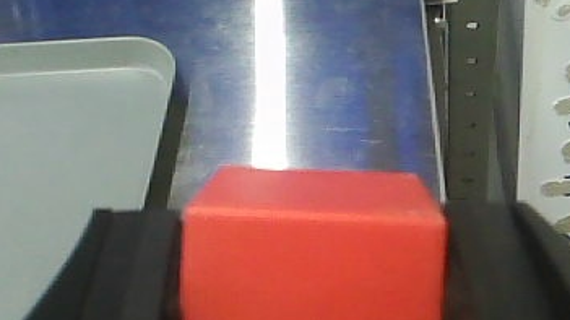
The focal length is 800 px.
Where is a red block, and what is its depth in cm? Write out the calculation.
Position in the image: (310, 293)
Opposite edges: (183, 312), (439, 319)
Apparent size = √((439 - 183)² + (319 - 312)²) = 256 px
True size ≈ 3.2 cm
Distance from the camera = focal length · true size / apparent size = 800 · 3.2 / 256 = 10.0 cm
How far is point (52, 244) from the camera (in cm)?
37.9
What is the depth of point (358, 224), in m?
0.097
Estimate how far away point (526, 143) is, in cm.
99.7
